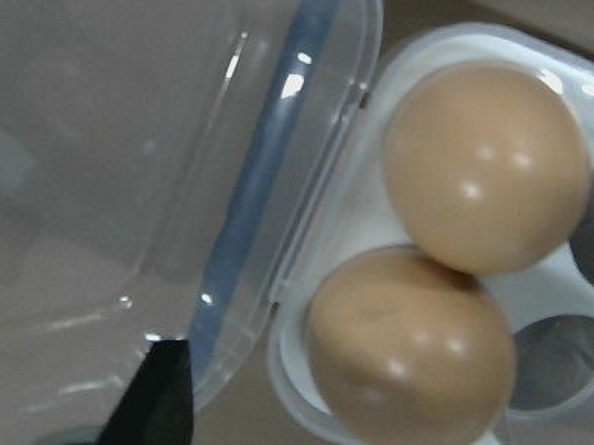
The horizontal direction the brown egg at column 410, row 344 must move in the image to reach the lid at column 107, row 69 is left.
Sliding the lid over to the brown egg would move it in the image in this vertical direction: down.
